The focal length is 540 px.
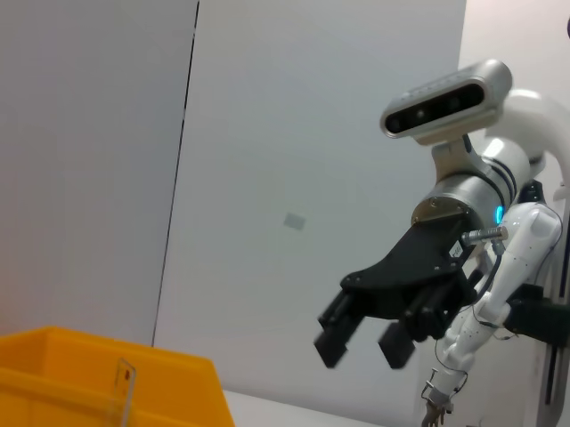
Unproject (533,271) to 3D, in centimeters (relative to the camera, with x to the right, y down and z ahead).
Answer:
(83.4, 18.3, 179.3)

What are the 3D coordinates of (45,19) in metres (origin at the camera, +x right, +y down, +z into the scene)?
(-0.229, -0.194, 0.538)

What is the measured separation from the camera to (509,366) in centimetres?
220.5

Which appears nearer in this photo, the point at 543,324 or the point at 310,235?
the point at 310,235

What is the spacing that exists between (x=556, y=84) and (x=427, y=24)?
73.21 inches

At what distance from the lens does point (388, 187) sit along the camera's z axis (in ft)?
2.55

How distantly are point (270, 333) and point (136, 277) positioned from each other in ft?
0.69

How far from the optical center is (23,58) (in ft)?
1.70

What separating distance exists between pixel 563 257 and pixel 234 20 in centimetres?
149.8

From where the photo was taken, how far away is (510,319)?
5.965 ft

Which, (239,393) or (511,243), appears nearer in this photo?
(239,393)

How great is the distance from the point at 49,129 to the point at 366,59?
447 millimetres

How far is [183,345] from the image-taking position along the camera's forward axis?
835 mm

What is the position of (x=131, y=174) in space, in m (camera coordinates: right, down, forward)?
(-0.196, -0.055, 0.723)

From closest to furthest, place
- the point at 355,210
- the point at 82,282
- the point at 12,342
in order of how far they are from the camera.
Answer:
1. the point at 12,342
2. the point at 82,282
3. the point at 355,210

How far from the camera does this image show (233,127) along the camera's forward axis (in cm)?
82.5

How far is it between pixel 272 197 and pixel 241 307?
0.17 m

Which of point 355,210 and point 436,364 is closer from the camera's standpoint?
point 355,210

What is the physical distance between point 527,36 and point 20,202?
2370 millimetres

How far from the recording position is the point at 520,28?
2.36 metres

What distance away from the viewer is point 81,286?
0.65 metres

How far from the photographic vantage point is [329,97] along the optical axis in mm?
795

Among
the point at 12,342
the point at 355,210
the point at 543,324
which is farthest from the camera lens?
the point at 543,324
